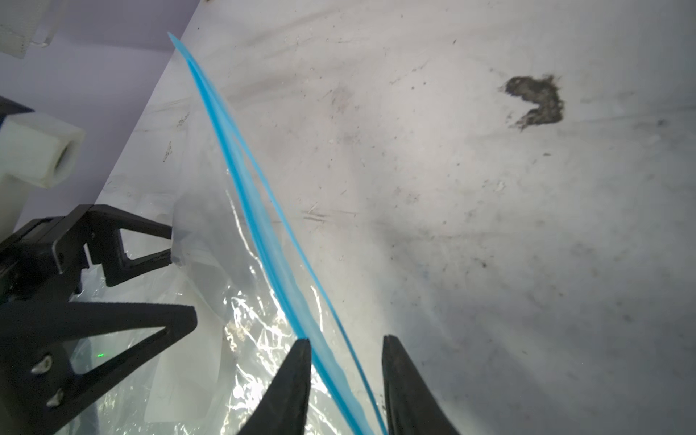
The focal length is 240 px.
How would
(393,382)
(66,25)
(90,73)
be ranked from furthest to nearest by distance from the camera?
(90,73) > (66,25) > (393,382)

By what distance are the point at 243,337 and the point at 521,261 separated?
0.183 metres

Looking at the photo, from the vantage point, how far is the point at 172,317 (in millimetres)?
146

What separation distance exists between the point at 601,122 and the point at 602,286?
65 millimetres

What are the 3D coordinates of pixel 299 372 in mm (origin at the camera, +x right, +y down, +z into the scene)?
(-14, 46, 75)

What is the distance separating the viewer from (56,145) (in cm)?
12.8

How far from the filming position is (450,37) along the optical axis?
0.496 feet

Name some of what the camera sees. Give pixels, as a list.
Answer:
- zipper (245, 176)

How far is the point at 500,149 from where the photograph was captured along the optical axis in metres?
0.123

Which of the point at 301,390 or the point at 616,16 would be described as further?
the point at 616,16

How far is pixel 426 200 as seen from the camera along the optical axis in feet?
0.445

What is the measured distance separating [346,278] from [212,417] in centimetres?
14.4

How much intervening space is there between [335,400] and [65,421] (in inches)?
5.31

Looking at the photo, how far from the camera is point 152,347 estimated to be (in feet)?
0.471

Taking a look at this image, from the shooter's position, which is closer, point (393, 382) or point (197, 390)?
point (393, 382)

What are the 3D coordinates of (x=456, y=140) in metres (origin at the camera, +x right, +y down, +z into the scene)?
(0.062, -0.036, 0.135)

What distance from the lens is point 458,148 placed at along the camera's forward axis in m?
0.133

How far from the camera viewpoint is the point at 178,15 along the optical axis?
418 mm
